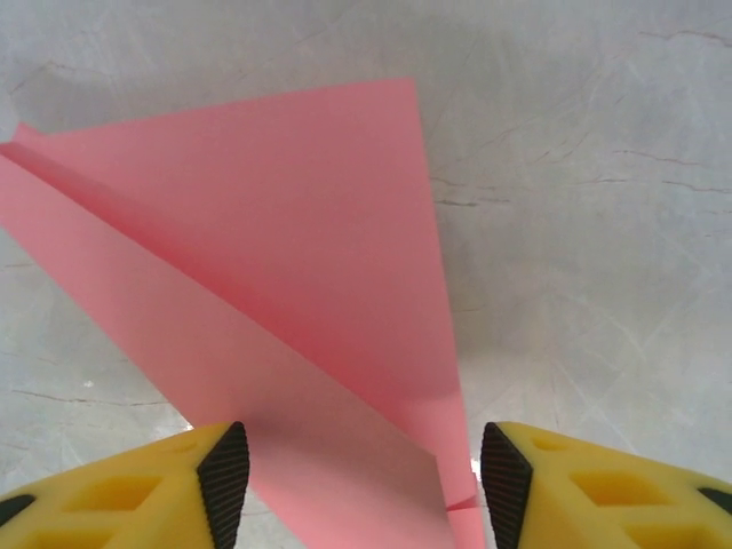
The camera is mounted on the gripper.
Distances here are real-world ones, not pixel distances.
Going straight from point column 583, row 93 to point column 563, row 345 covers 6 cm.
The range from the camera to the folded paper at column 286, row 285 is 10 cm.
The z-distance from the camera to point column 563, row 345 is 11 cm.
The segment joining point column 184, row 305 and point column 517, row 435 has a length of 7 cm.
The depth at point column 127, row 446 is 11 cm.
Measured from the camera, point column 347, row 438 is 11 cm away.
